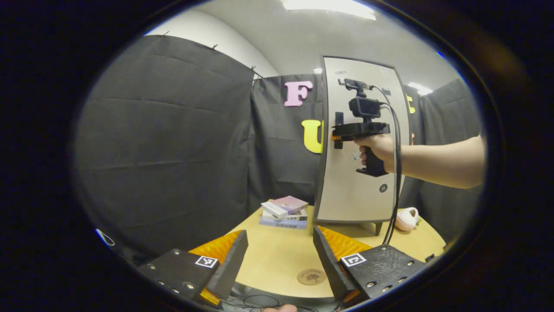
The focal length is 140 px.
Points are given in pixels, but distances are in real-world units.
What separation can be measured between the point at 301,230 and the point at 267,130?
0.96 metres

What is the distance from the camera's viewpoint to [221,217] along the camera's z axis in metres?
1.00

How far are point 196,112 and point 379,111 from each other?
1046 millimetres

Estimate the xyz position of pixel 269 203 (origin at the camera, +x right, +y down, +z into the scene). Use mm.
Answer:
(-47, 329, 837)

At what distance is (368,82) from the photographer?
0.40m

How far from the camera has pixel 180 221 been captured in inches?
28.21

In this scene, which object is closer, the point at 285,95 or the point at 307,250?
the point at 307,250

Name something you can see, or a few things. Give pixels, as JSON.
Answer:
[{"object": "round coaster", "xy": [311, 277]}]

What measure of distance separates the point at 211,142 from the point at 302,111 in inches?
33.06

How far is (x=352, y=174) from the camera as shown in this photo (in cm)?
47.1

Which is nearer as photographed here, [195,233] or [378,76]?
[378,76]

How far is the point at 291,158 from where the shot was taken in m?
1.17

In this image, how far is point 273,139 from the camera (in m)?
1.21

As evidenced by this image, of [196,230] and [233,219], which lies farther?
[233,219]

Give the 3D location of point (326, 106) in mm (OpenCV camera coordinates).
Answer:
(187, -222, 470)

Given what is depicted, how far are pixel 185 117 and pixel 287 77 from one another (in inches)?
42.94

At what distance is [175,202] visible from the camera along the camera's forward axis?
2.328 ft

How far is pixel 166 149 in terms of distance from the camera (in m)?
0.67
